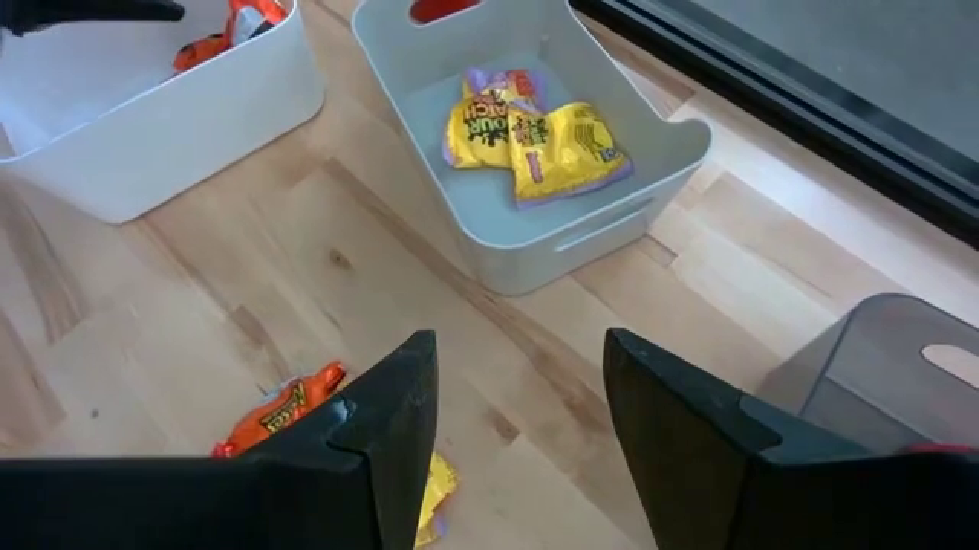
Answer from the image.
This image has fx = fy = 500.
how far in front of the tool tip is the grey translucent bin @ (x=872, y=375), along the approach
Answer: Projected onto the approach axis, the distance from the fingertips to the grey translucent bin @ (x=872, y=375) comes to 127 mm.
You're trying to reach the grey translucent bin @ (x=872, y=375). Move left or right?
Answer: To grasp the grey translucent bin @ (x=872, y=375), the jaws have to slide right.
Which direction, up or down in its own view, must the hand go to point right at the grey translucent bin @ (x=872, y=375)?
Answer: In the wrist camera frame, the gripper points at the grey translucent bin @ (x=872, y=375) by going down.
